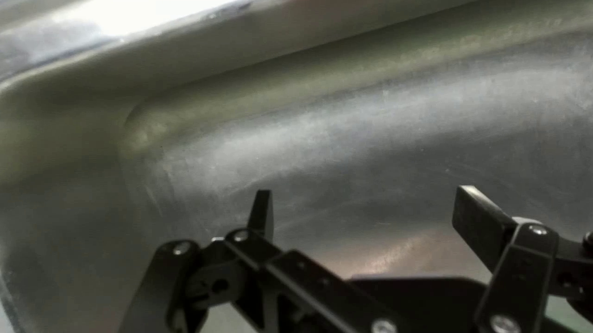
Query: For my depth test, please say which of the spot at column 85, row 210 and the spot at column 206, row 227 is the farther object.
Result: My answer is the spot at column 206, row 227.
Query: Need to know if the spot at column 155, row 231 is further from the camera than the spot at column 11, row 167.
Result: yes
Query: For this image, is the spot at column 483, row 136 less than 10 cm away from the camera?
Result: no
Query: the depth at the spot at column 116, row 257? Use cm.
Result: Roughly 21 cm from the viewpoint.
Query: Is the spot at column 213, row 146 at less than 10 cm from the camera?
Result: no
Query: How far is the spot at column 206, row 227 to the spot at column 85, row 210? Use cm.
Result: They're about 8 cm apart.
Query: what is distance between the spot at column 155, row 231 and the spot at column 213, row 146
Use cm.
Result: Approximately 8 cm.
